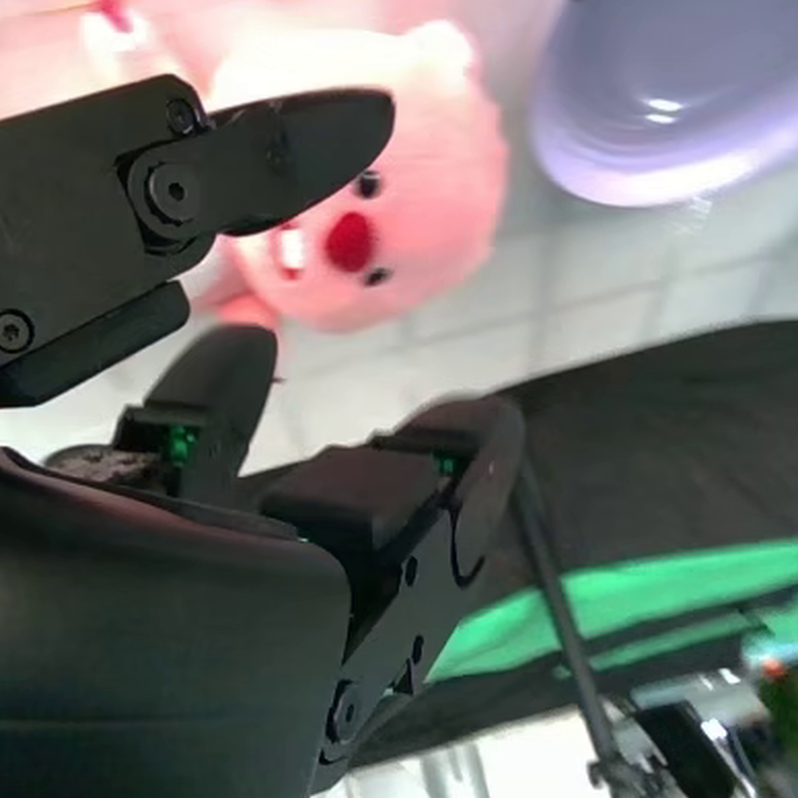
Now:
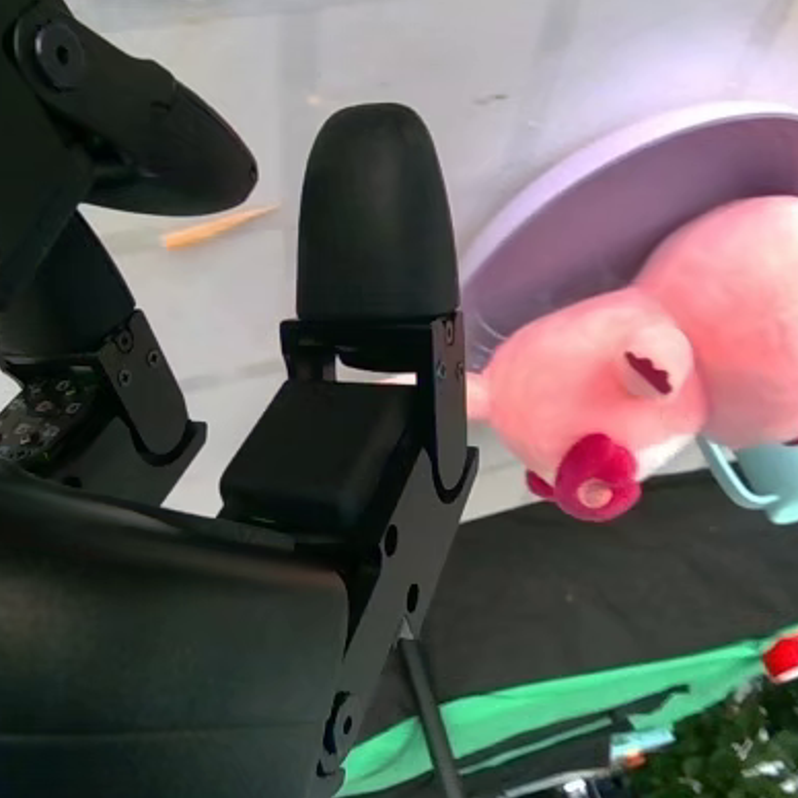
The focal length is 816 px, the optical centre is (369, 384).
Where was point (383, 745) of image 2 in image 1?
[505, 615]
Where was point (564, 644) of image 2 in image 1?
[690, 521]
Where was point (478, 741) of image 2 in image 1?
[604, 619]
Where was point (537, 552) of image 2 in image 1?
[660, 431]
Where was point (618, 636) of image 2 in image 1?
[748, 514]
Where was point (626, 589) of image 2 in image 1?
[756, 468]
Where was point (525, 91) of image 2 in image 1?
out of view
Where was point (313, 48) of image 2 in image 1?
out of view
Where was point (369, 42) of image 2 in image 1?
out of view
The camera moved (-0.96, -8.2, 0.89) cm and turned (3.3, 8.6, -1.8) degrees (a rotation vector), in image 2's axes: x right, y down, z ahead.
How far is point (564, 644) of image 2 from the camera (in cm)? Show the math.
Match in image 1: (690, 521)
Lens distortion: small
With the camera's turn undone = (690, 521) rotated by (-3.3, -8.6, 1.8) degrees = (553, 570)
Shift in y = 570 - 644 = -74 px
Pixels from centre = 570 - 384 = 186 px
Depth = (focal length * move down - pixels from centre * move ahead) / shift = (816 * (-8.2) - 186 * 0.89) / (-74) = (-6691.2 - 165.54) / (-74) = -6856.74 / (-74) = 92.7 cm
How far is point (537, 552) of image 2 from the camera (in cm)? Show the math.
Match in image 1: (660, 431)
Lens distortion: small
With the camera's turn undone = (660, 431) rotated by (-3.3, -8.6, 1.8) degrees = (527, 483)
Shift in y = 483 - 552 = -69 px
Pixels from centre = 483 - 384 = 99 px
Depth = (focal length * move down - pixels from centre * move ahead) / shift = (816 * (-8.2) - 99 * 0.89) / (-69) = (-6691.2 - 88.11) / (-69) = -6779.31 / (-69) = 98.3 cm
